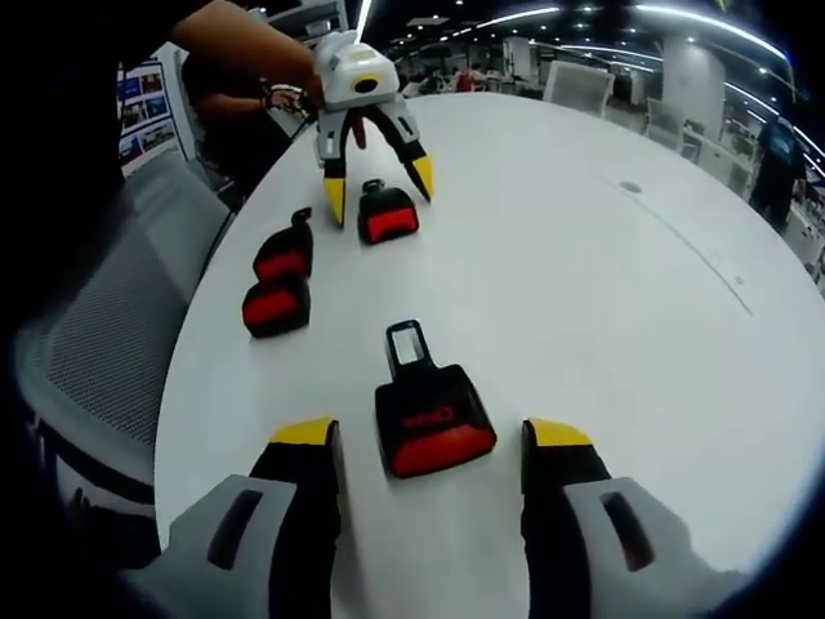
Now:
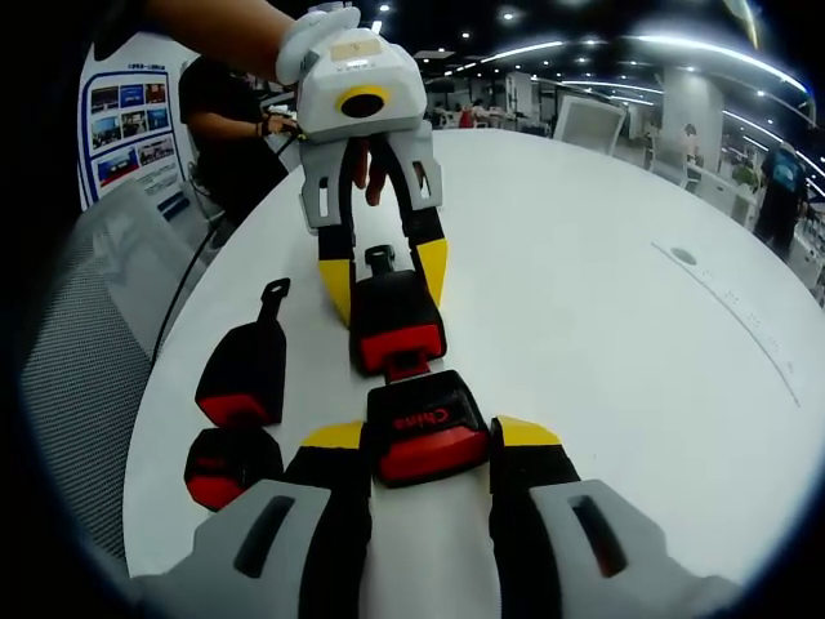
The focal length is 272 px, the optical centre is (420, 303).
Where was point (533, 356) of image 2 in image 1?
[483, 235]
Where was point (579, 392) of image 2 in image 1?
[513, 253]
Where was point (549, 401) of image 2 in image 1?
[491, 256]
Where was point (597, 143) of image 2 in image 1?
[588, 107]
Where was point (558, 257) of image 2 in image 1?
[514, 185]
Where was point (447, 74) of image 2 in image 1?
[443, 39]
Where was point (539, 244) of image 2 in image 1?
[501, 178]
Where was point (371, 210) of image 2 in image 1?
[375, 163]
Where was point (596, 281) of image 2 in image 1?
[539, 199]
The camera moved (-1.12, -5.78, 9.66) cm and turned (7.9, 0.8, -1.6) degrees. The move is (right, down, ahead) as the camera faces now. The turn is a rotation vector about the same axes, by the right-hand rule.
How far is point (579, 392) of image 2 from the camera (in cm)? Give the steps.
Match in image 1: (513, 253)
Lens distortion: too large to triangulate
Depth ≈ 12.4 cm
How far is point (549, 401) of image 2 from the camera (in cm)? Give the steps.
Match in image 1: (491, 256)
Lens distortion: too large to triangulate
Depth ≈ 12.4 cm
